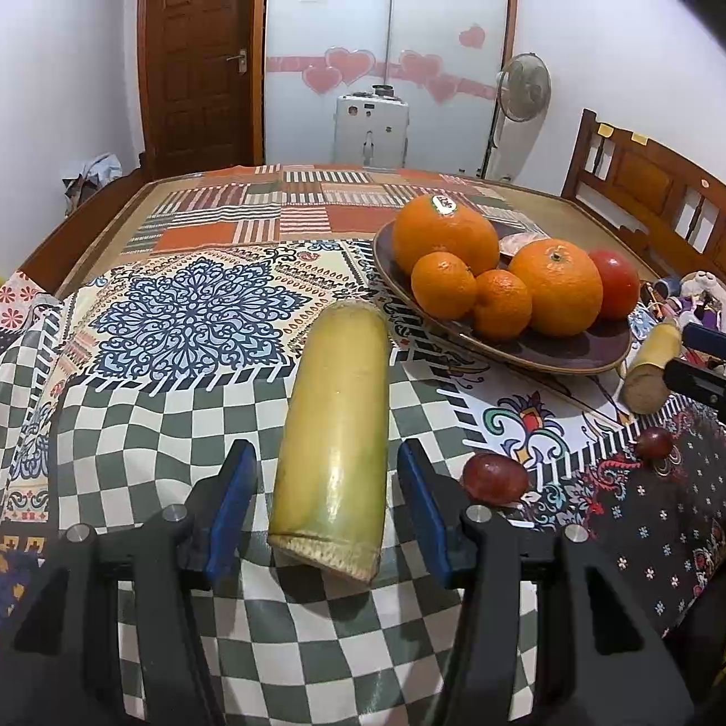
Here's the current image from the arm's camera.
> Judging by the image, how wide do you think the long yellow stalk is (cm)? Round it. Answer in a sentence.
The width of the long yellow stalk is 4 centimeters.
> If I'm looking through this camera, how far away is the tablecloth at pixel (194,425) (cm)? Round it. Answer in a sentence.
Measured from the camera, the tablecloth is 14 centimeters away.
> Give me the depth of the long yellow stalk. [cm] Round it. Answer in a sentence.
The long yellow stalk lies at roughly 10 centimeters from the camera.
